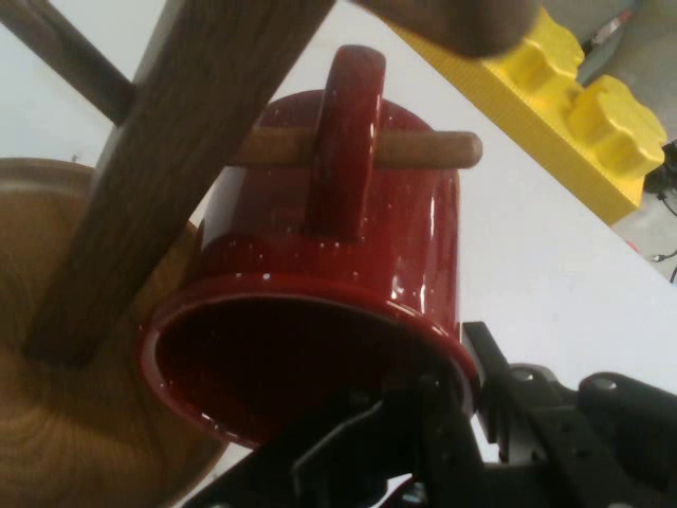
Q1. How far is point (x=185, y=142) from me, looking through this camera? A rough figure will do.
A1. 14 centimeters

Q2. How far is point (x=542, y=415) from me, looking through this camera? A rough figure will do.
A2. 12 centimeters

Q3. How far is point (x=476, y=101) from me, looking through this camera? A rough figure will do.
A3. 78 centimeters

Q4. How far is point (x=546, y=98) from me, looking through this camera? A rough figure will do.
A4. 78 centimeters

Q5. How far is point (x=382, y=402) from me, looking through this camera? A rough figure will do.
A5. 13 centimeters

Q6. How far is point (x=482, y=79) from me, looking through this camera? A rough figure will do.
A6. 76 centimeters

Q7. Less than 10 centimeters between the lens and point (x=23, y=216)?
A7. no

